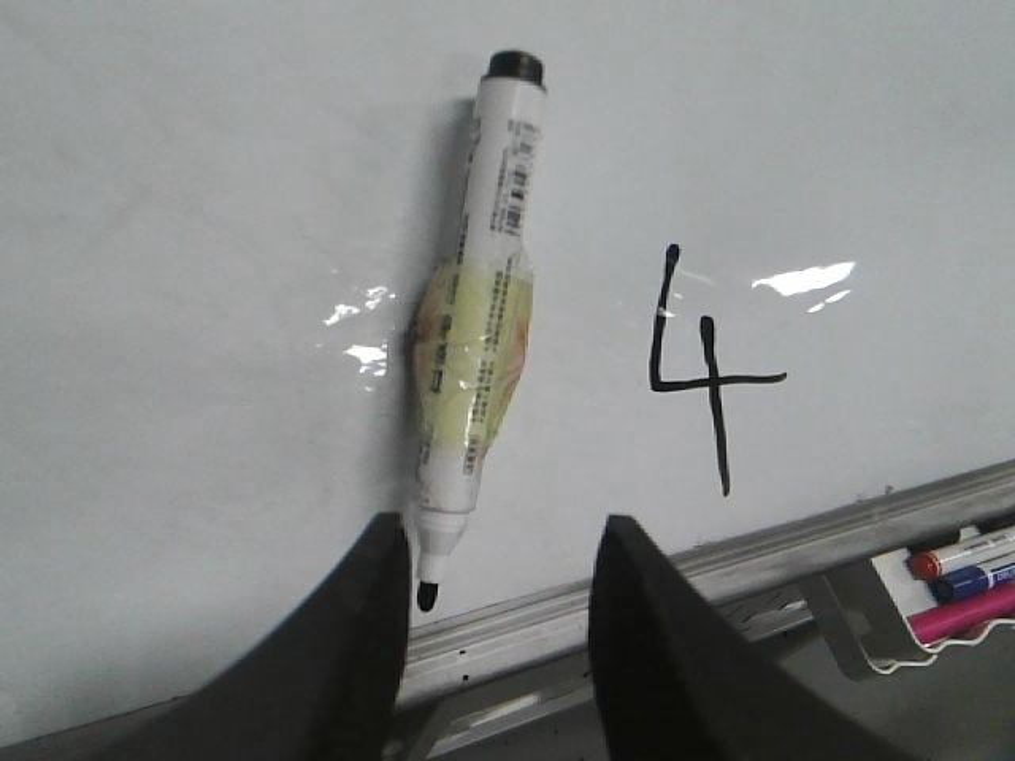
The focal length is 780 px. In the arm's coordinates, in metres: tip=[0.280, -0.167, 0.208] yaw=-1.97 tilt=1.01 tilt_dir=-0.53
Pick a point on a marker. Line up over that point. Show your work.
Marker: pixel (473, 316)
Where the gripper would land: (398, 726)
Error right in the picture ≈ -0.002 m
Error up in the picture ≈ 0.069 m
Picture right, in the arm's axes = (cos(yaw), sin(yaw)) = (cos(-1.97), sin(-1.97)) = (-0.389, -0.921)
Picture up, in the arm's axes = (-sin(yaw), cos(yaw)) = (0.921, -0.389)
Move = error right × picture right + error up × picture up = -0.002 × (-0.389, -0.921) + 0.069 × (0.921, -0.389) = (0.064, -0.025) m
Target = tip + move = (0.280, -0.167) + (0.064, -0.025) = (0.344, -0.192) m
Distance to move = √(0.064² + (-0.025)²) = 0.069 m
Already lined up (within 0.02 m)? 0.069 ≥ 0.02, so no
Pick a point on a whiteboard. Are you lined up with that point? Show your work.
Whiteboard: pixel (230, 175)
Where the gripper would land: (398, 726)
Error right in the picture ≈ -0.059 m
Error up in the picture ≈ 0.091 m
Picture right, in the arm's axes = (cos(yaw), sin(yaw)) = (cos(-1.97), sin(-1.97)) = (-0.389, -0.921)
Picture up, in the arm's axes = (-sin(yaw), cos(yaw)) = (0.921, -0.389)
Move = error right × picture right + error up × picture up = -0.059 × (-0.389, -0.921) + 0.091 × (0.921, -0.389) = (0.107, 0.019) m
Target = tip + move = (0.280, -0.167) + (0.107, 0.019) = (0.387, -0.148) m
Distance to move = √(0.107² + 0.019²) = 0.109 m
Lined up (within 0.02 m)? 0.109 ≥ 0.02, so no
